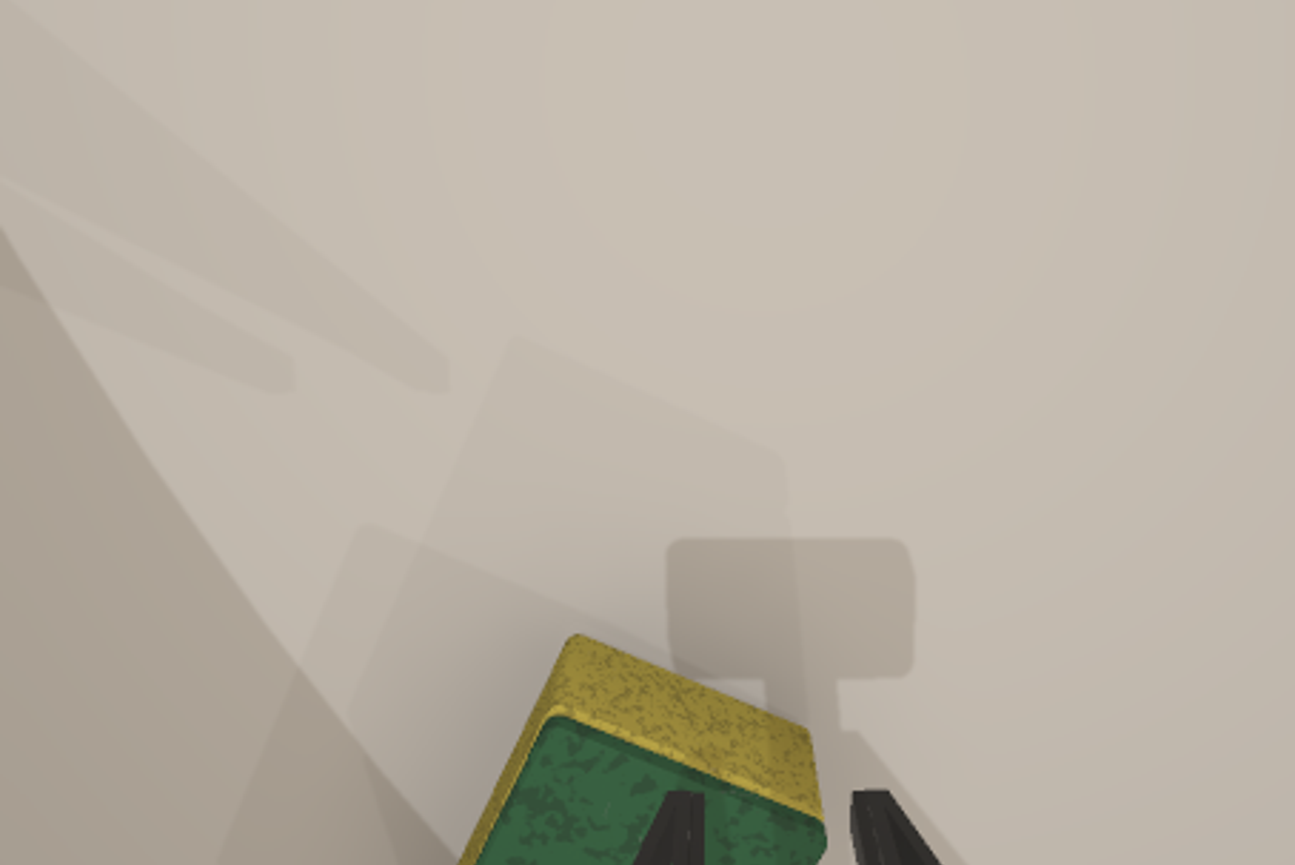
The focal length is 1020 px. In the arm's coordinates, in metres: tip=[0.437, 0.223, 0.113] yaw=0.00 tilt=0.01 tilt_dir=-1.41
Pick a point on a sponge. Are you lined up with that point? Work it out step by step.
Sponge: at (620, 777)
Where the gripper would land: (758, 599)
Offset right in the image: about -0.027 m
Offset up in the image: about -0.018 m
Image right, in the arm's axes = (cos(yaw), sin(yaw)) = (cos(0.00), sin(0.00)) = (1.000, 0.000)
Image up, in the arm's axes = (-sin(yaw), cos(yaw)) = (0.000, 1.000)
Move = offset right * image right + offset up * image up = -0.027 * (1.000, 0.000) + (-0.018) * (0.000, 1.000) = (-0.027, -0.018) m
Goal = tip + move = (0.437, 0.223) + (-0.027, -0.018) = (0.410, 0.205) m
Length of the move = sqrt((-0.027)^2 + (-0.018)^2) = 0.032 m
Lined up (within 0.02 m)? 0.032 >= 0.02, so no
